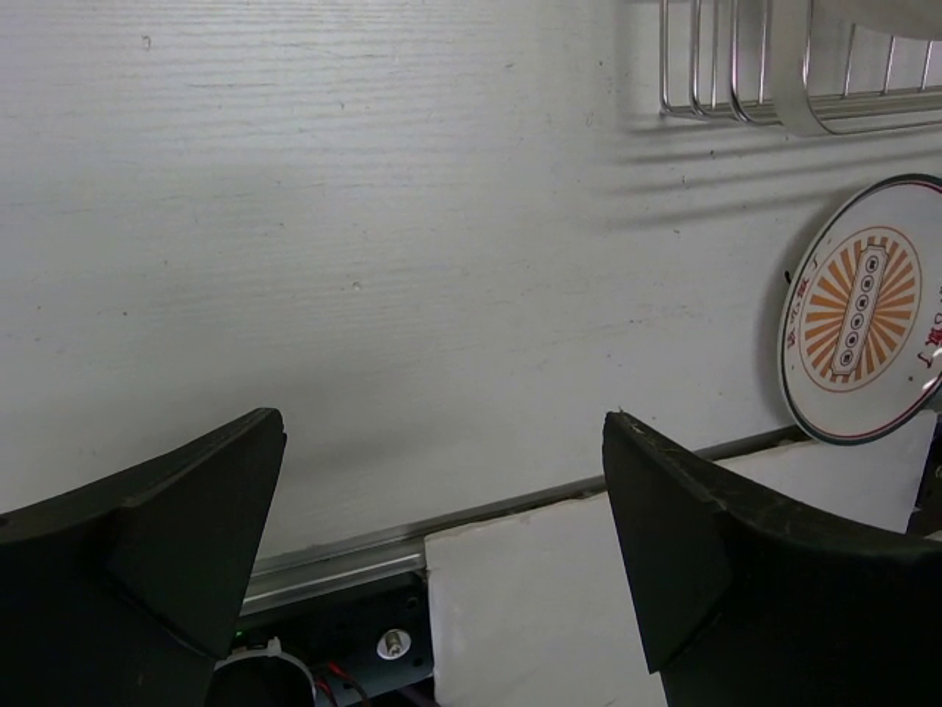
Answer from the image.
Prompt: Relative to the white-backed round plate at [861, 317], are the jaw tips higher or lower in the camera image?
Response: lower

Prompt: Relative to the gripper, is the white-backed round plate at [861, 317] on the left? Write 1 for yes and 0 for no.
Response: 0

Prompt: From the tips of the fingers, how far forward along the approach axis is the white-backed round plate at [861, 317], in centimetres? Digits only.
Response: 18.5

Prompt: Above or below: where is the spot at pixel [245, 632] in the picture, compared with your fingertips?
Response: below

